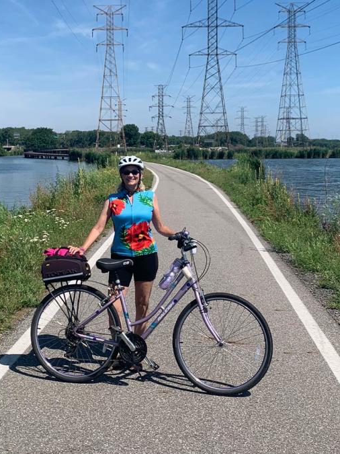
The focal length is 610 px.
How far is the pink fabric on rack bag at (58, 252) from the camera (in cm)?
512.5
